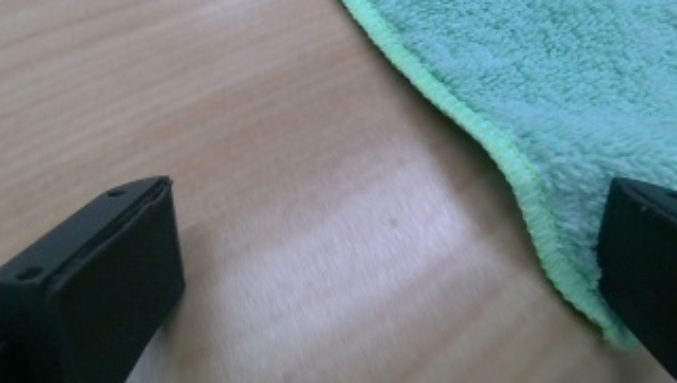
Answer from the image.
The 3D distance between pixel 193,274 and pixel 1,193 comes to 0.051 metres.
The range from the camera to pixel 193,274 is 0.099 metres.
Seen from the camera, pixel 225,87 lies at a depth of 0.120 metres.
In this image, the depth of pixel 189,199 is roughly 0.107 metres.
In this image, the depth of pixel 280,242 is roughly 0.102 metres.
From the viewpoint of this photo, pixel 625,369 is 0.089 metres away.
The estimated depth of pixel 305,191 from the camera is 0.107 metres.
